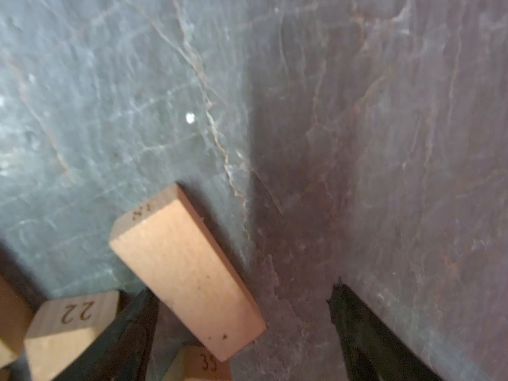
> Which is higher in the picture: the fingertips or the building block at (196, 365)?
The fingertips are higher in the picture.
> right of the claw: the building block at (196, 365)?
No
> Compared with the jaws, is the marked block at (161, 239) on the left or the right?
For the marked block at (161, 239), it's left.
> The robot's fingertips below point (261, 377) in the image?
No.
